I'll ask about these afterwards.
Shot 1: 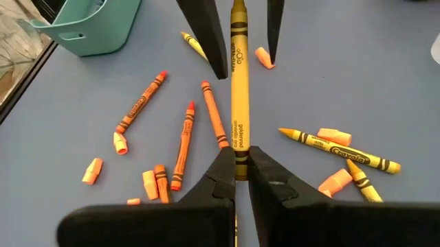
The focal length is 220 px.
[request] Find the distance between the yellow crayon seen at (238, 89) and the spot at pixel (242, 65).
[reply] 11 mm
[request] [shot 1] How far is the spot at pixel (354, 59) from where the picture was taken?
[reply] 223 mm
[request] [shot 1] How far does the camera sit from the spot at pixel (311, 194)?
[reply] 64 mm
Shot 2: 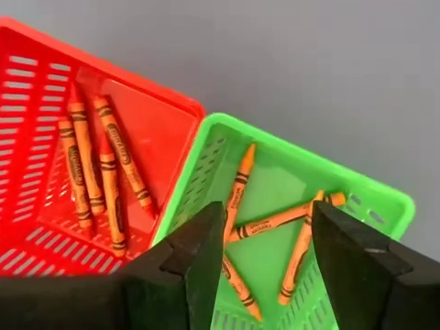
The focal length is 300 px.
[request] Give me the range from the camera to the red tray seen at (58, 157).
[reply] 222 mm
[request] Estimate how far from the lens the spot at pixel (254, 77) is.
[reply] 189 mm
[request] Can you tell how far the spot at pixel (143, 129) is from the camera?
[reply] 207 mm
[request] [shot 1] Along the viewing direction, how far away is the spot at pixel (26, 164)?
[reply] 249 mm
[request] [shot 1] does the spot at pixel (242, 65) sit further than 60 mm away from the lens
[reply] yes
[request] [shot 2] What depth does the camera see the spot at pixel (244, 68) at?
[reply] 188 mm
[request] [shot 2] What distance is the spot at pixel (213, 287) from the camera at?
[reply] 83 mm
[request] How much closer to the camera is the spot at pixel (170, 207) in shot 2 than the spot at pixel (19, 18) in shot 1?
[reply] 1392 mm
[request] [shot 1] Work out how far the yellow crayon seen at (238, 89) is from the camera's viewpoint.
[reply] 104 mm
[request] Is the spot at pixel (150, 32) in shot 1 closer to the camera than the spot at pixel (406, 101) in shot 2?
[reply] no
